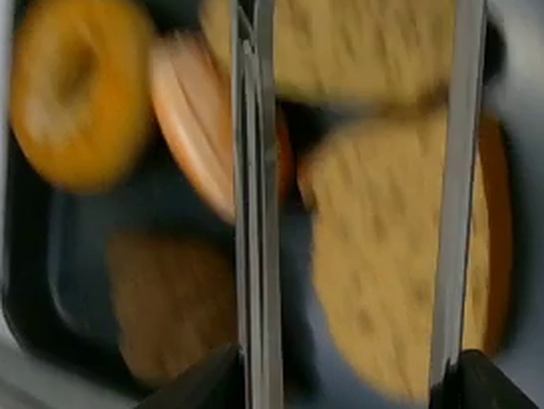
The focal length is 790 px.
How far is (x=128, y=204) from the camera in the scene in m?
0.422

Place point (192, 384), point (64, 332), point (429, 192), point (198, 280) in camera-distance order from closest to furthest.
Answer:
point (192, 384) → point (429, 192) → point (198, 280) → point (64, 332)

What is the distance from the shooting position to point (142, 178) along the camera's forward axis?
41.4 centimetres

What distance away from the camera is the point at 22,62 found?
406 millimetres

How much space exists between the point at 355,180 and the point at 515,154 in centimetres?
6.4

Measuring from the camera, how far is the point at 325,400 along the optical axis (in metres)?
0.359

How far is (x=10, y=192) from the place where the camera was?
44.3 cm

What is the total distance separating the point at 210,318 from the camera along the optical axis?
1.141 ft

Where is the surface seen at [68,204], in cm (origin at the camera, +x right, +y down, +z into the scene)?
(-11.0, 0.1, 45.0)

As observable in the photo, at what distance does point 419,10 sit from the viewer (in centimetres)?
29.6

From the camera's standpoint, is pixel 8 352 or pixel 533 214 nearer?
pixel 533 214

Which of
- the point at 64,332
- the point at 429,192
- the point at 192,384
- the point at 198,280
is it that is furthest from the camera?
the point at 64,332

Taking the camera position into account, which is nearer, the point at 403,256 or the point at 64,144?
the point at 403,256

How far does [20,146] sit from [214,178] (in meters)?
0.138

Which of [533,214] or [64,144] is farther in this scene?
[64,144]

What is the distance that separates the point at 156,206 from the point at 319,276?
118 millimetres

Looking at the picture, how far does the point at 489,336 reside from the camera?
289 millimetres

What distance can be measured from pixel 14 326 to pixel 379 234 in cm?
23.9

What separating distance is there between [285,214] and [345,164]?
5.2cm

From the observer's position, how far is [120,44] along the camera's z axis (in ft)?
1.213

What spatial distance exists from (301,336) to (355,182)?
88 millimetres

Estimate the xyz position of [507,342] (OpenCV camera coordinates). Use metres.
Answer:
(0.095, 0.055, 0.305)

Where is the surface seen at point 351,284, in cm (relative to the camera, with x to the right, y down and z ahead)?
(3.3, 3.3, 31.6)
